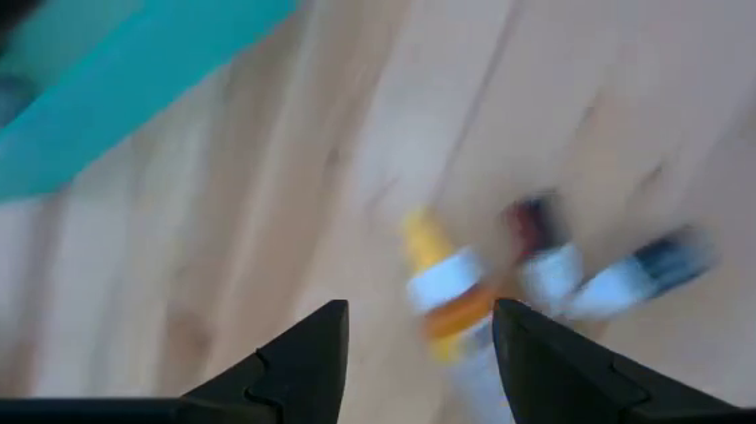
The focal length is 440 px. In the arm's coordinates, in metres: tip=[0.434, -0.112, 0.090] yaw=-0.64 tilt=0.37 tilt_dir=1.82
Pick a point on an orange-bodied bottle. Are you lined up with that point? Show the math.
Orange-bodied bottle: pixel (451, 294)
Where the gripper would land: (458, 274)
Gap right in the picture ≈ -0.002 m
Gap up in the picture ≈ -0.008 m
Picture right, in the arm's axes = (cos(yaw), sin(yaw)) = (cos(-0.64), sin(-0.64)) = (0.802, -0.597)
Picture up, in the arm's axes = (-sin(yaw), cos(yaw)) = (0.597, 0.802)
Move = gap right · picture right + gap up · picture up = -0.002 · (0.802, -0.597) + (-0.008) · (0.597, 0.802) = (-0.006, -0.005) m
New position = tip + move = (0.434, -0.112) + (-0.006, -0.005) = (0.428, -0.117) m
Distance to move = √((-0.006)² + (-0.005)²) = 0.008 m
Lined up (within 0.02 m)? 0.008 < 0.02, so yes
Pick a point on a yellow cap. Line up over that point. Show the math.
Yellow cap: pixel (430, 248)
Where the gripper would land: (458, 274)
Gap right in the picture ≈ -0.012 m
Gap up in the picture ≈ 0.010 m
Picture right, in the arm's axes = (cos(yaw), sin(yaw)) = (cos(-0.64), sin(-0.64)) = (0.802, -0.597)
Picture up, in the arm's axes = (-sin(yaw), cos(yaw)) = (0.597, 0.802)
Move = gap right · picture right + gap up · picture up = -0.012 · (0.802, -0.597) + 0.010 · (0.597, 0.802) = (-0.004, 0.015) m
New position = tip + move = (0.434, -0.112) + (-0.004, 0.015) = (0.430, -0.097) m
Distance to move = √((-0.004)² + 0.015²) = 0.016 m
Already lined up (within 0.02 m)? 0.016 < 0.02, so yes
